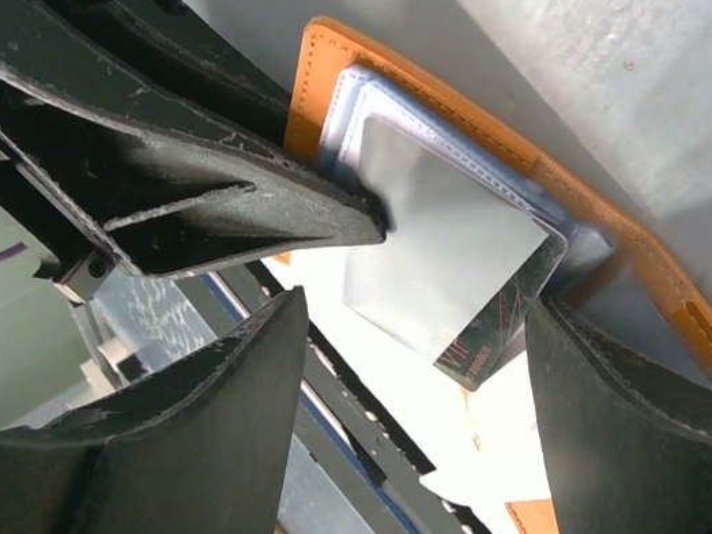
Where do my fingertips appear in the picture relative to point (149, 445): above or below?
above
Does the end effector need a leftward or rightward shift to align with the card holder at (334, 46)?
left
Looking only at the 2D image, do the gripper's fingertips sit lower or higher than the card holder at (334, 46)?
lower
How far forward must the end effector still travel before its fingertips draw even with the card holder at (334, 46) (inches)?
roughly 1.3 inches
